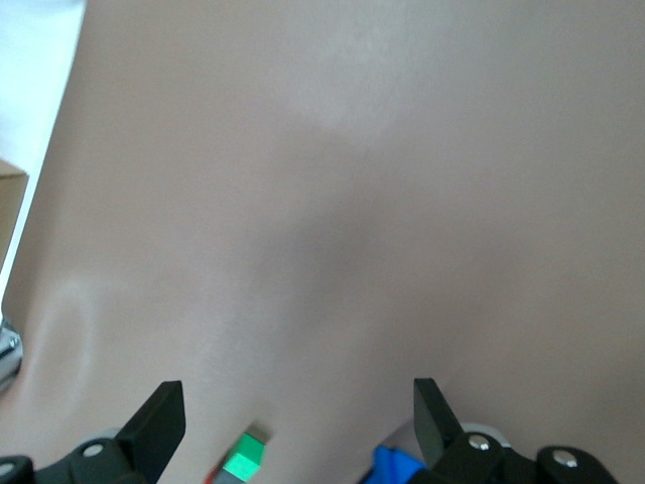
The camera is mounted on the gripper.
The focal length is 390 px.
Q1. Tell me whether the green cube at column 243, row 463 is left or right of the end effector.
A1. Left.

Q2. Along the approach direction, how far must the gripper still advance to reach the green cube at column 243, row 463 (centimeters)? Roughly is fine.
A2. 32 centimeters.

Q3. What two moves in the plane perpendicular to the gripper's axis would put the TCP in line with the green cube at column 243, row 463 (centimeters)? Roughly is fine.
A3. 9 centimeters left; 27 centimeters down.

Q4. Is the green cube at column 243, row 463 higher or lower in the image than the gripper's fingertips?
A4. Lower.

